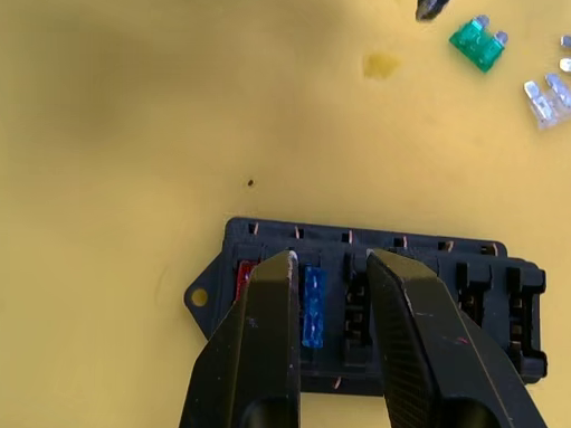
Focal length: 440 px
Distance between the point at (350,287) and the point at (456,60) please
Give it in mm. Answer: 97
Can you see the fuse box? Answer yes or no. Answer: Yes
